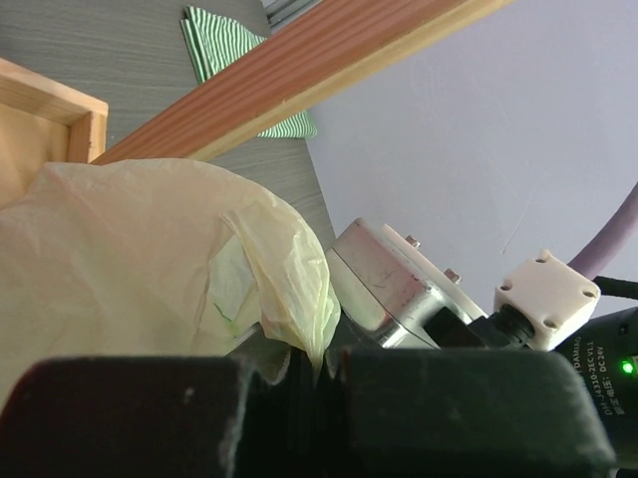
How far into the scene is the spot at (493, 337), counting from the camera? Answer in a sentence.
The camera sees the spot at (493, 337) at a depth of 10.5 centimeters.
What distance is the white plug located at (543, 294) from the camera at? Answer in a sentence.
By my estimate, the white plug located at (543, 294) is 10.1 centimeters from the camera.
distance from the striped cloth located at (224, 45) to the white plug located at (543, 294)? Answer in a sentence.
In the real scene, the striped cloth located at (224, 45) and the white plug located at (543, 294) are separated by 66.8 centimeters, point to point.
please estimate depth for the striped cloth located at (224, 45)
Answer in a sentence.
The depth of the striped cloth located at (224, 45) is 63.8 centimeters.
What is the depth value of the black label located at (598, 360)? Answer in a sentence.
The distance between the lens and the black label located at (598, 360) is 13.5 centimeters.
